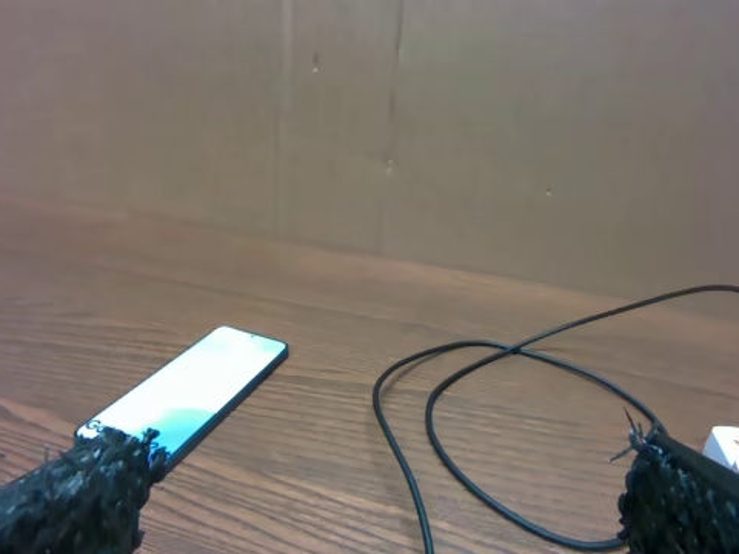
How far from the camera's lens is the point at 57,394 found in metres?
0.389

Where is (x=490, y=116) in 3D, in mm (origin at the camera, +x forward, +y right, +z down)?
(563, 139, -184)

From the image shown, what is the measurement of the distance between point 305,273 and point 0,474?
0.348 meters

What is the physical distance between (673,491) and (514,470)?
28.2 centimetres

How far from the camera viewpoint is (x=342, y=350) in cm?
46.1

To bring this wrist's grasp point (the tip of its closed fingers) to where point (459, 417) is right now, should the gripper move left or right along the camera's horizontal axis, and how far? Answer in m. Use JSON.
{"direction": "right", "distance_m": 0.066}

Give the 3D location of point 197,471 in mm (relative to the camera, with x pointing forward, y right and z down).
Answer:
(328, -110, 126)

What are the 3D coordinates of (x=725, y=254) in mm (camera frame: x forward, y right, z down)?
(539, 402, -25)

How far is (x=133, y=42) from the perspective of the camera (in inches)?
26.03

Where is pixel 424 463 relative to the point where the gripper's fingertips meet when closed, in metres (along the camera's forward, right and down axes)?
(0.246, 0.033, 0.094)

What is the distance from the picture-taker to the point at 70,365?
42.1cm

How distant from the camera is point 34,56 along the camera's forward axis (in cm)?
71.4

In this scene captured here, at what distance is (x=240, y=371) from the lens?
0.410 meters

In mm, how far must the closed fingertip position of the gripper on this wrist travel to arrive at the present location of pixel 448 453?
276

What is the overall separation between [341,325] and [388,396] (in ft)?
0.378

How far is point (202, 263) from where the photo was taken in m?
0.612

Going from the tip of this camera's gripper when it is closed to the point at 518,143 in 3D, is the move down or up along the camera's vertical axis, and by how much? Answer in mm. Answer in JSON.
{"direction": "up", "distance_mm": 187}

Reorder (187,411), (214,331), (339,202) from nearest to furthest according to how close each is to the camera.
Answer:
(187,411) → (214,331) → (339,202)

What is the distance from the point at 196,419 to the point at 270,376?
0.077m

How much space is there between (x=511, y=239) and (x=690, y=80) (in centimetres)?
24.7

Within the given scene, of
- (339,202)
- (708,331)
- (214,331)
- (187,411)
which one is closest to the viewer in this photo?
(187,411)

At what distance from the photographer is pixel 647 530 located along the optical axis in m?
0.087

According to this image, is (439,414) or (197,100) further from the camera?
(197,100)

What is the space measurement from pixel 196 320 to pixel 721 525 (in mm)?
480

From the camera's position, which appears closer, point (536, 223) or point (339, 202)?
point (536, 223)

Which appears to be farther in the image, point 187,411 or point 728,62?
point 728,62

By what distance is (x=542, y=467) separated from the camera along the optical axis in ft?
1.121
